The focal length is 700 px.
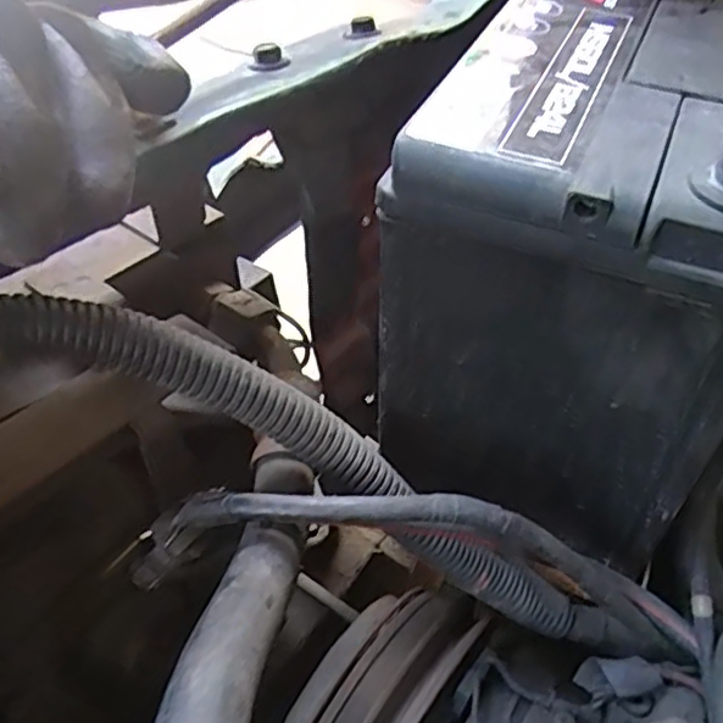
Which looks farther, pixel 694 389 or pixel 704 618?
pixel 704 618

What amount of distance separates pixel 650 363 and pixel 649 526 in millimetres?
85

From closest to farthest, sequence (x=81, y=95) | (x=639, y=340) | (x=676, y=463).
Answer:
(x=81, y=95) < (x=639, y=340) < (x=676, y=463)

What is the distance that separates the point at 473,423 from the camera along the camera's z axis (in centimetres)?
27.3

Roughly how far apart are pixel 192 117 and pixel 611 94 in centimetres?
13.8

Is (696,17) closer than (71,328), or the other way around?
(71,328)

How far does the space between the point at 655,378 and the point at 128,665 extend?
0.851ft

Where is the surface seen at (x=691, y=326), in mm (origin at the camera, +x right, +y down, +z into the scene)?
(95, -9, 197)

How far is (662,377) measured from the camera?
214 millimetres

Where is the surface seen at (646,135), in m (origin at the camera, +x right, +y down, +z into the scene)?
(0.084, -0.064, 0.208)

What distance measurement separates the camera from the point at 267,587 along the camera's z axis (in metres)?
0.215

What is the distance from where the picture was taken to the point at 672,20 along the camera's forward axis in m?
0.274

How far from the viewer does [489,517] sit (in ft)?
0.753

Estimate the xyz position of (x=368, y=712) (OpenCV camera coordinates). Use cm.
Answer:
(0.3, 14.0, 26.4)

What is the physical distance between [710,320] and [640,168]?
0.151 feet

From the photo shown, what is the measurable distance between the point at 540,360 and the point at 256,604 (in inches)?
4.68

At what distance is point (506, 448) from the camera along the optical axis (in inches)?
10.76

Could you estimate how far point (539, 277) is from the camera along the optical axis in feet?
0.679

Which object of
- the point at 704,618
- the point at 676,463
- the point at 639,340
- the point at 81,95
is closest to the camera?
the point at 81,95

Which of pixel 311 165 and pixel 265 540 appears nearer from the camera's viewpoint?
pixel 265 540

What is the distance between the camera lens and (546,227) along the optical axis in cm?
19.7

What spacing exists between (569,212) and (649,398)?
0.227 feet

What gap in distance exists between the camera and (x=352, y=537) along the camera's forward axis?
1.719 ft
